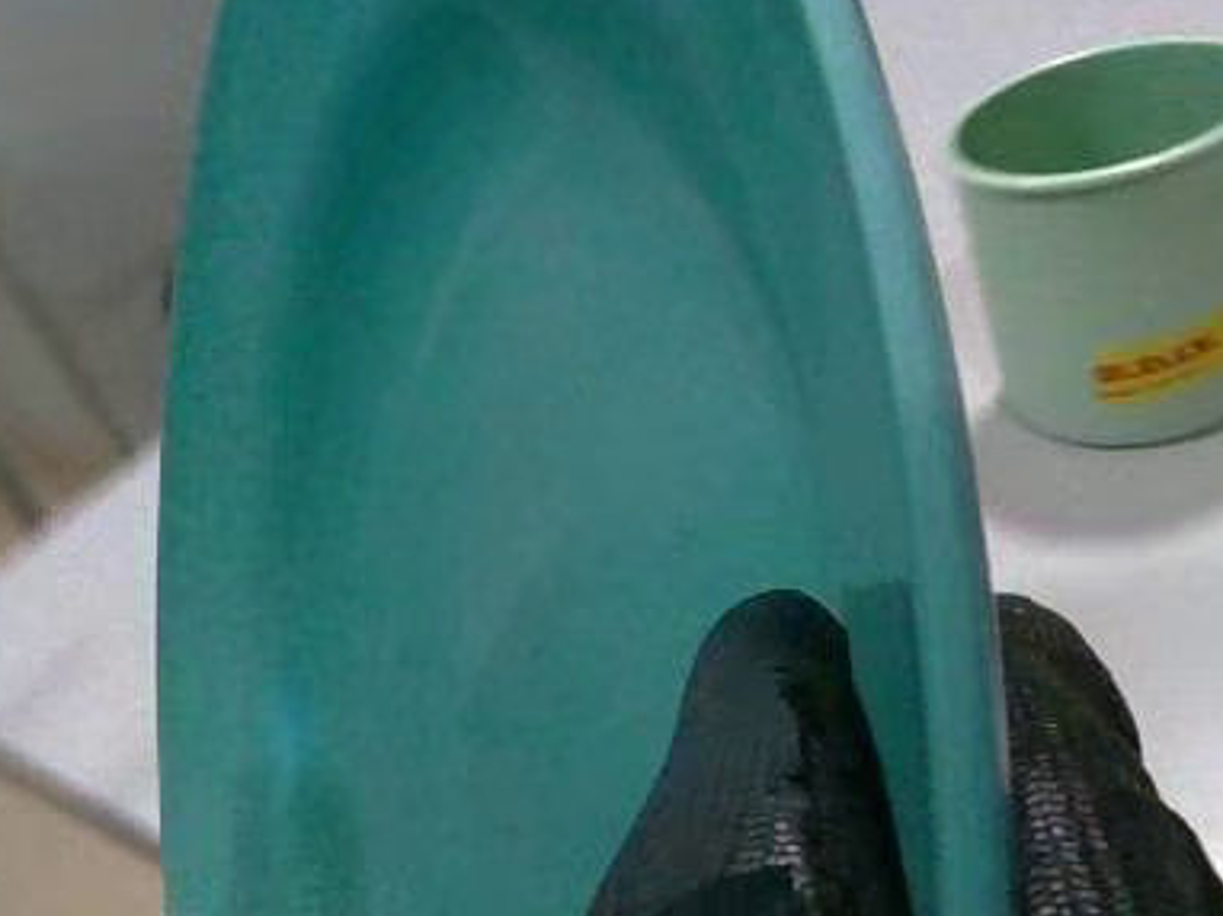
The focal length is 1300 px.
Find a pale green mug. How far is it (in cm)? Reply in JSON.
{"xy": [1118, 171], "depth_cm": 31.8}
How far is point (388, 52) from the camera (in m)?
0.15
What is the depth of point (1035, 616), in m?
0.08
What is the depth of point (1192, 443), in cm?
35.6
